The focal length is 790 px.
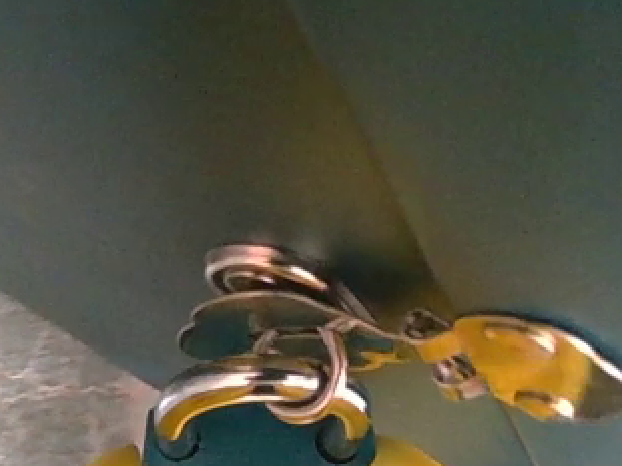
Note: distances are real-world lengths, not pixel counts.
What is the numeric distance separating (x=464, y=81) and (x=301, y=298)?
36 mm

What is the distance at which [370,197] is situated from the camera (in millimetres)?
64

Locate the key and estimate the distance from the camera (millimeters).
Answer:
(528, 368), 74 millimeters

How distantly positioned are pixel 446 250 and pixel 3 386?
0.106m

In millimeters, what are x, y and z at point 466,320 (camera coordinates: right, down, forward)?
(14, 8, 71)

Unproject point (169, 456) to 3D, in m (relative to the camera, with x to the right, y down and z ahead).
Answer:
(-0.015, 0.024, 0.085)

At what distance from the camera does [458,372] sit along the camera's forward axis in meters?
0.083

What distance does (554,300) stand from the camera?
0.066 metres

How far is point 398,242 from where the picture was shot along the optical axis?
0.224 ft

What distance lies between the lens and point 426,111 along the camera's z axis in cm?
5.1

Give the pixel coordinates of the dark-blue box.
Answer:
(223,27)

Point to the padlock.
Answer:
[255,456]

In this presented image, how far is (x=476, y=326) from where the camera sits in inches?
2.79

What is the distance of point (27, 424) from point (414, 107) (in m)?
0.124

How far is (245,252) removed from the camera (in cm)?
7.7

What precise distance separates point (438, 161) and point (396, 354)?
0.036 meters

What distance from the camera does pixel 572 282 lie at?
0.062 metres
